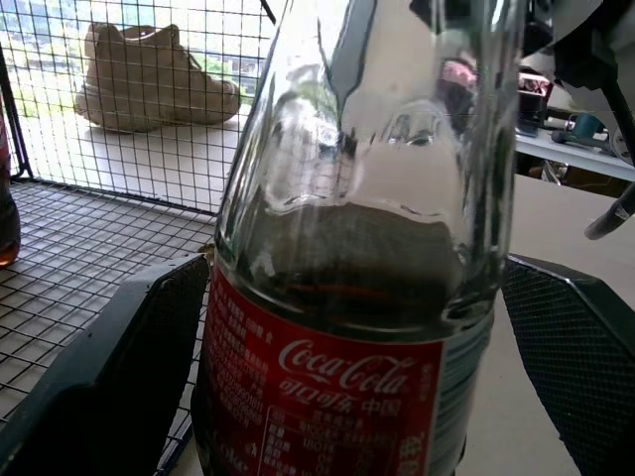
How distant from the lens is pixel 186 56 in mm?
539

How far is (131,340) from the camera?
6.1cm

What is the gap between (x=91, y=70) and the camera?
0.486m

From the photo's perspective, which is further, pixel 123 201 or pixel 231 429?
pixel 123 201

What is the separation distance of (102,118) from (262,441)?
1.783 feet

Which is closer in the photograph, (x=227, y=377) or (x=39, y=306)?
(x=227, y=377)

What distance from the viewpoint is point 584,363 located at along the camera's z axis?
0.215 ft

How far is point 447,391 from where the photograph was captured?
0.063 meters

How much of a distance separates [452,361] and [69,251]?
0.245 m

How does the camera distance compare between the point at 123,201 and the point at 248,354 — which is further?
the point at 123,201

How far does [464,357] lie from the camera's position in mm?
65

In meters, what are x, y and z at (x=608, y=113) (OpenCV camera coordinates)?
(0.122, -0.053, 0.164)

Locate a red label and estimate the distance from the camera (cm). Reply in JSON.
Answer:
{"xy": [337, 398], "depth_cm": 5.5}

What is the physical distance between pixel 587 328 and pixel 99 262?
0.788 ft

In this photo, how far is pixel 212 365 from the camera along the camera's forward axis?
6.7cm

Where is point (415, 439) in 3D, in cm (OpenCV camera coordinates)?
(1.5, 3.1, 6.1)

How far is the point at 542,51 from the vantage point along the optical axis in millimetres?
158

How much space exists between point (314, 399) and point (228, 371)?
1.6 cm
